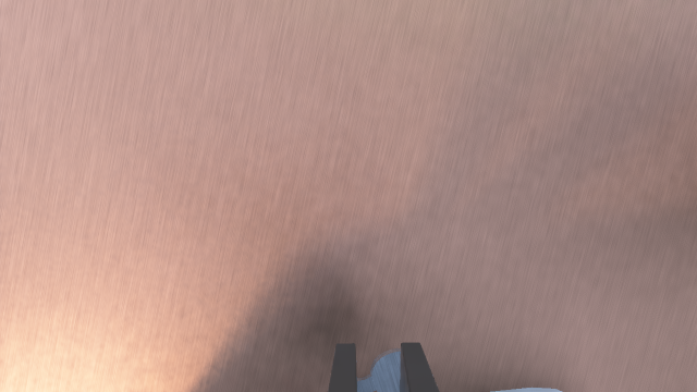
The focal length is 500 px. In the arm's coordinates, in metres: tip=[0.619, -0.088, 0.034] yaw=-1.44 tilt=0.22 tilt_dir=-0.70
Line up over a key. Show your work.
Key: at (382, 374)
Where the gripper would land: (363, 341)
Error right in the image ≈ 0.007 m
Error up in the image ≈ -0.013 m
Image right, in the arm's axes = (cos(yaw), sin(yaw)) = (cos(-1.44), sin(-1.44)) = (0.130, -0.991)
Image up, in the arm's axes = (-sin(yaw), cos(yaw)) = (0.991, 0.130)
Move = error right * image right + error up * image up = 0.007 * (0.130, -0.991) + (-0.013) * (0.991, 0.130) = (-0.012, -0.009) m
Target = tip + move = (0.619, -0.088) + (-0.012, -0.009) = (0.607, -0.097) m
Distance to move = sqrt((-0.012)^2 + (-0.009)^2) = 0.015 m
Lined up to begin with (within 0.02 m)? 0.015 < 0.02, so yes
